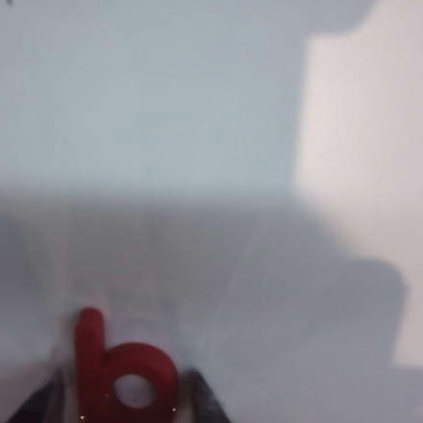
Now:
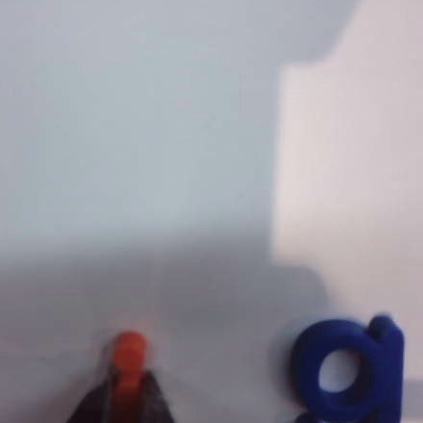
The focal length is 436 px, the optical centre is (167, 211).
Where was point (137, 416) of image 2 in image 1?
on the gripper
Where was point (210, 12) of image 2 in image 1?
out of view
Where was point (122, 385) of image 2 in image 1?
moved
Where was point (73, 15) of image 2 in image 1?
out of view
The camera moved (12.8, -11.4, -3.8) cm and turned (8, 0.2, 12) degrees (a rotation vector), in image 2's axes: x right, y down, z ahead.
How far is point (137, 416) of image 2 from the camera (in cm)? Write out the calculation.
In image 1: it moves with the camera, so can't triangulate
Depth ≈ 9.7 cm
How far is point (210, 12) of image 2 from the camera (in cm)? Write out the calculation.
In image 1: out of view, so can't triangulate
Depth ≈ 8.5 cm
